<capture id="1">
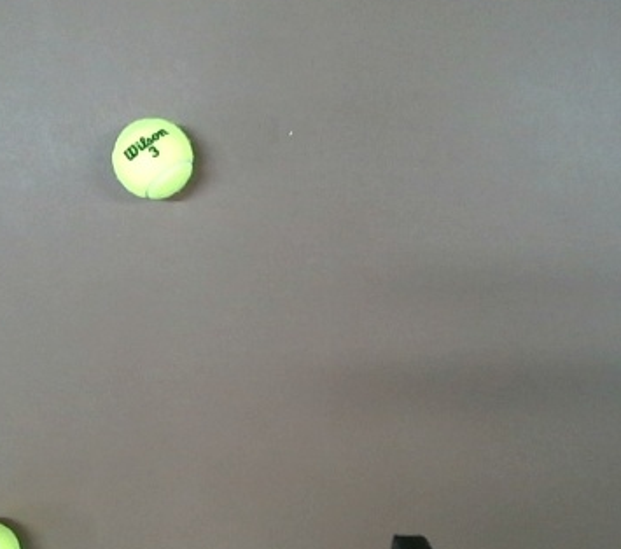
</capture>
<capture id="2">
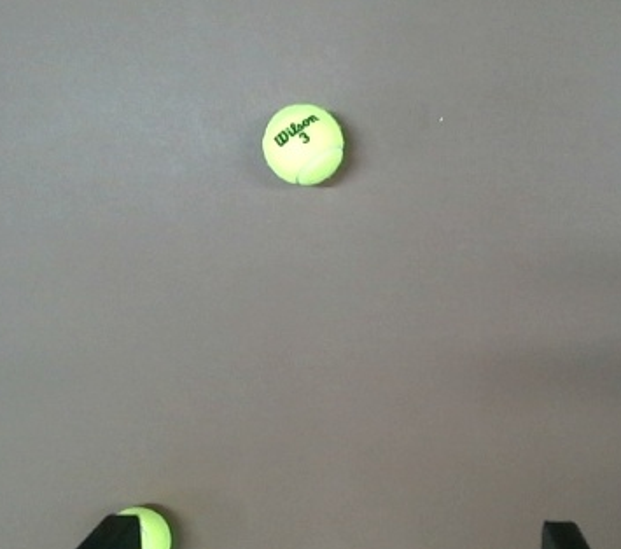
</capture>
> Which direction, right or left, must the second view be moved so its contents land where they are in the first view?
left
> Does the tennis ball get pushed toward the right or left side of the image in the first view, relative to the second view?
left
